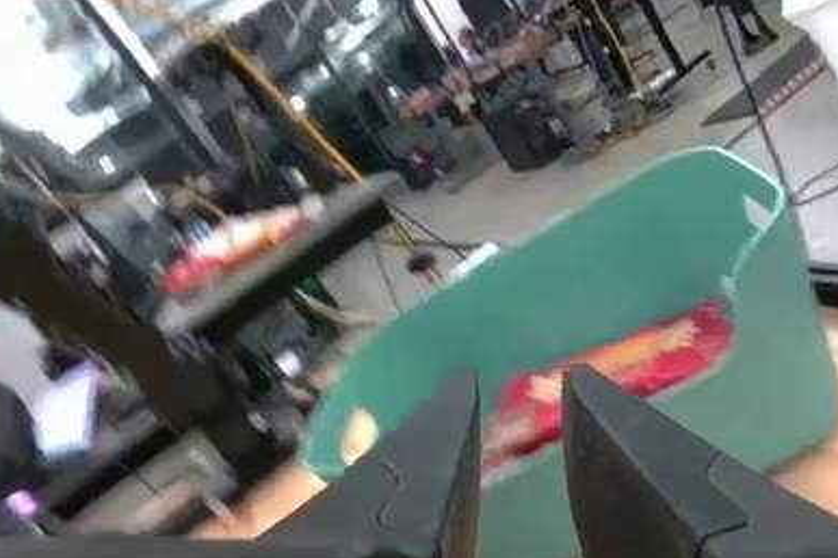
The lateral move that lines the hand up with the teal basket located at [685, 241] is 0.134 m to the right.
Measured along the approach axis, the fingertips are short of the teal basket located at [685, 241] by 0.338 m.
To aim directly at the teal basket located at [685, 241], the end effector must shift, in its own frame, down.
